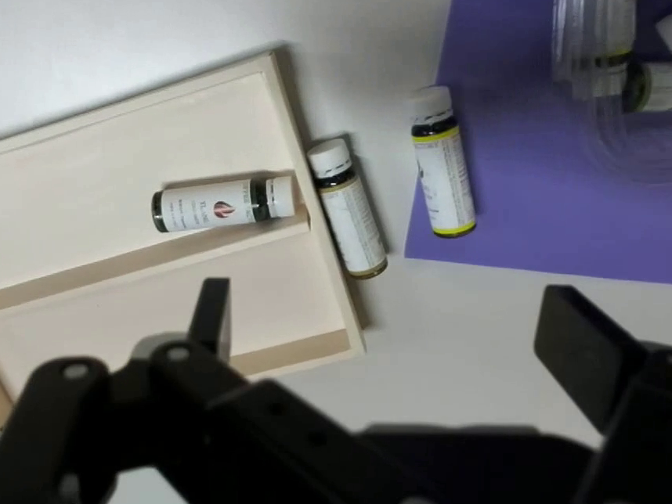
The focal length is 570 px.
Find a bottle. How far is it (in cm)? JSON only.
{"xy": [337, 184], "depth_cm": 30.6}
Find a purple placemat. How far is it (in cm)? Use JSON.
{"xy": [571, 221], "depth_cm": 32.7}
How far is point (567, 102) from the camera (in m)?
0.301
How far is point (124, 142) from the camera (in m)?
0.322
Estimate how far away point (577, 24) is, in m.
0.273
